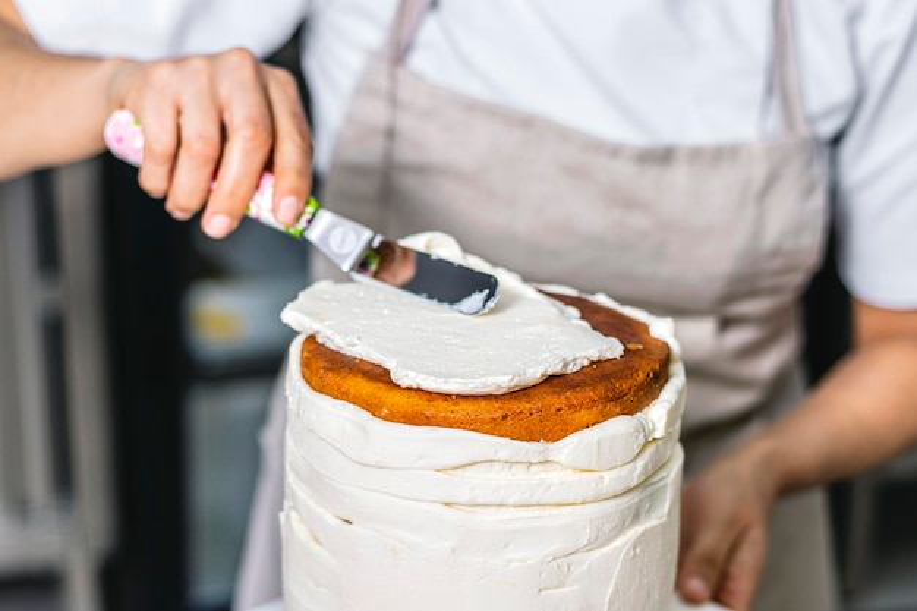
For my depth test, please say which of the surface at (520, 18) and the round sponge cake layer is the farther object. The surface at (520, 18).
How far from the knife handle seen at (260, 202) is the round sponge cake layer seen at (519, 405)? Approximately 0.174 metres.
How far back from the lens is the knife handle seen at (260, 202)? Approximately 0.880 metres.
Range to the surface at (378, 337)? Approximately 0.820 metres.
